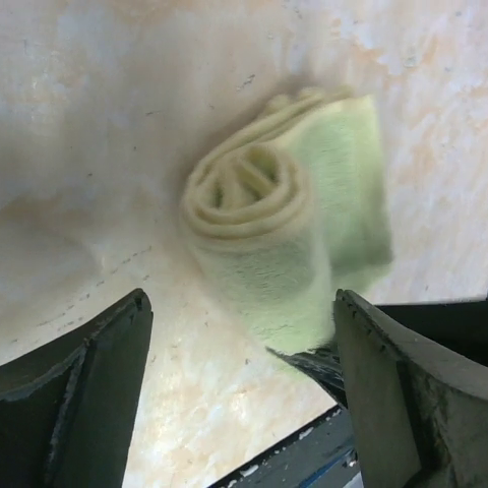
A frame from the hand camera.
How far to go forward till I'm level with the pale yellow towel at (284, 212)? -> The approach depth from the fingertips to the pale yellow towel at (284, 212) is about 0.024 metres.
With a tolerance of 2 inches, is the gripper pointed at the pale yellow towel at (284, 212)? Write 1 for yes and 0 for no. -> 1
